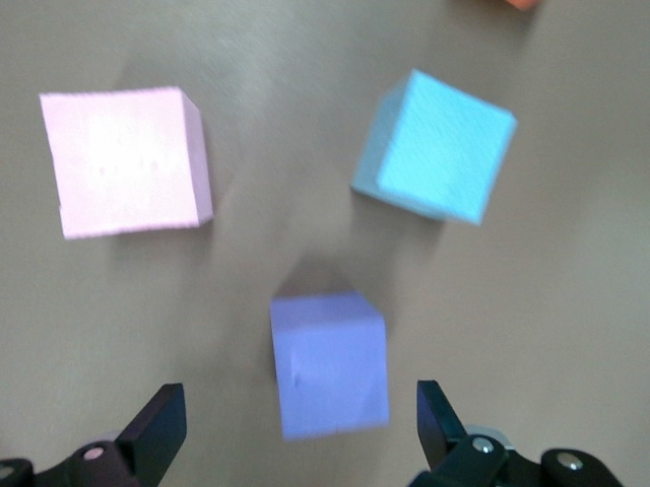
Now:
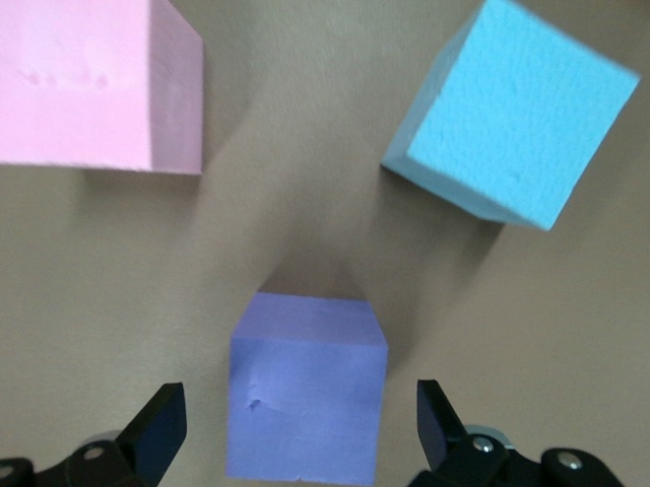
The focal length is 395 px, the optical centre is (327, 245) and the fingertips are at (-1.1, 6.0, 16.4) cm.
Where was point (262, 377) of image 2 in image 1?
[299, 360]
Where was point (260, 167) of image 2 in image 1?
[259, 203]
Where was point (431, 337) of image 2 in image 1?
[407, 309]
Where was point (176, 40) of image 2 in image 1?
[193, 121]
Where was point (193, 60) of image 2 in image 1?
[199, 130]
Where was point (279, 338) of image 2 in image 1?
[306, 329]
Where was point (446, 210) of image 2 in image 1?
[403, 216]
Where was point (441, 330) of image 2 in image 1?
[414, 303]
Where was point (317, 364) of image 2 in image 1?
[336, 343]
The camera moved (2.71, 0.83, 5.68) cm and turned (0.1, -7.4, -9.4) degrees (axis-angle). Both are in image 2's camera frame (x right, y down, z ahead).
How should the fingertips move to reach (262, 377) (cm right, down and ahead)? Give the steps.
Same point in image 1: (299, 360)
Lens distortion: small
Corrected for the turn = (299, 360) rotated by (-0.1, 7.4, 9.4) degrees = (331, 358)
Disparity in x = 331 − 262 = 69 px
Pixels from centre = 331 − 327 = 4 px
Depth = (focal length × move right − pixels from centre × move ahead) ÷ disparity = (395 × 2.71 − 4 × 5.68) ÷ 69 = (1070.45 − 22.72) ÷ 69 = 1047.73 ÷ 69 = 15.2 cm
Right of the camera = (x − centre x) × depth ÷ focal length = (262 − 327) × 15.2 ÷ 395 = -2.5 cm
Down from the camera = (y − centre y) × depth ÷ focal length = (377 − 245) × 15.2 ÷ 395 = 5.1 cm
Offset = (right, down, depth) − fingertips = (-2.5, 5.1, 15.2) − (-1.1, 6.0, 16.4) = (-1.4, -0.9, -1.2) cm
Between the fingers? yes
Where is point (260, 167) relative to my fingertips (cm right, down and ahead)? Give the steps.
Same point in image 1: (259, 203)
Lens distortion: small
Corrected for the turn = (259, 203) rotated by (-0.1, 7.4, 9.4) degrees = (318, 198)
Disparity in x = 318 − 260 = 58 px
Pixels from centre = 318 − 327 = -9 px
Depth = (focal length × move right − pixels from centre × move ahead) ÷ disparity = (395 × 2.71 − (-9) × 5.68) ÷ 58 = (1070.45 − (-51.12)) ÷ 58 = 1121.57 ÷ 58 = 19.3 cm
Right of the camera = (x − centre x) × depth ÷ focal length = (260 − 327) × 19.3 ÷ 395 = -3.3 cm
Down from the camera = (y − centre y) × depth ÷ focal length = (167 − 245) × 19.3 ÷ 395 = -3.8 cm
Offset = (right, down, depth) − fingertips = (-3.3, -3.8, 19.3) − (-1.1, 6.0, 16.4) = (-2.2, -9.8, 2.9) cm
Between the fingers? no
